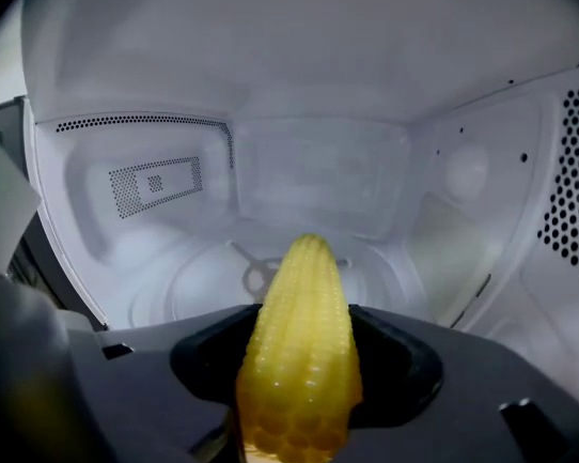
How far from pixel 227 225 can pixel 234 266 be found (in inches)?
4.39

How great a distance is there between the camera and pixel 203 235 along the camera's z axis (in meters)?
0.23

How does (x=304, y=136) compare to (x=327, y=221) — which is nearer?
(x=304, y=136)

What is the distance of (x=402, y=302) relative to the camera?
123 mm

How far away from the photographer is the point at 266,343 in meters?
0.07

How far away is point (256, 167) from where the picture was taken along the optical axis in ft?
0.85

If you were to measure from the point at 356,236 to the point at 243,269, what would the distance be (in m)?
0.17

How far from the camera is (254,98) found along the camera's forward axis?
0.536 ft

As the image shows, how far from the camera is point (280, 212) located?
0.929 ft

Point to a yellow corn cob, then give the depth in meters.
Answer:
(298, 348), 0.070 meters

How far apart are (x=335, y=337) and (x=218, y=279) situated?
132 millimetres

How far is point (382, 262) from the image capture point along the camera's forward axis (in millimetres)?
182

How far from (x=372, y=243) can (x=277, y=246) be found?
140mm

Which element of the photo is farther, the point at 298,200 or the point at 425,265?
the point at 298,200

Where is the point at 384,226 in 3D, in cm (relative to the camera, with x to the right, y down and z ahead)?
(14.2, -0.7, 21.9)

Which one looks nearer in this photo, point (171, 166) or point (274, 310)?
point (274, 310)

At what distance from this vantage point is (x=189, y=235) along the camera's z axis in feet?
0.70

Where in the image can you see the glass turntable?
(203, 272)

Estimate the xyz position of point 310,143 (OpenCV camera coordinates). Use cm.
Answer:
(2.8, -12.7, 21.4)
